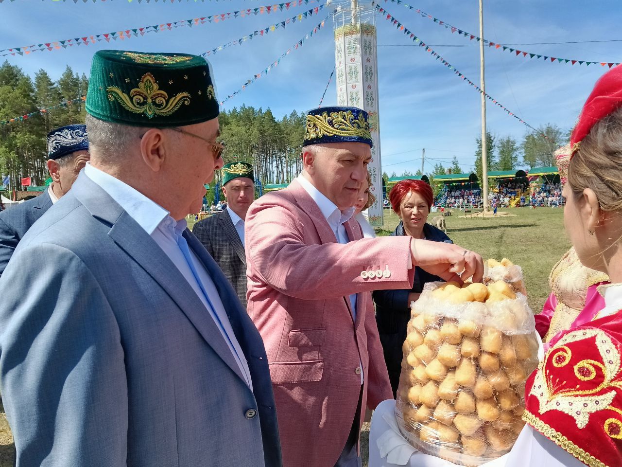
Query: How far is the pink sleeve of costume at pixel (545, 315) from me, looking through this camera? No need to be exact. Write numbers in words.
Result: one hundred fifty-seven centimetres
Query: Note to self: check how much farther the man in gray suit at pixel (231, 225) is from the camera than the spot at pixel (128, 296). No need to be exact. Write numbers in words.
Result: one hundred fifty-five centimetres
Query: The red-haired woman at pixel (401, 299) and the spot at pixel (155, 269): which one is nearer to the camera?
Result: the spot at pixel (155, 269)
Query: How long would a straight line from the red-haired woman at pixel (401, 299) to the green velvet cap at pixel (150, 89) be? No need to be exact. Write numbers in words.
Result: one hundred twenty-three centimetres
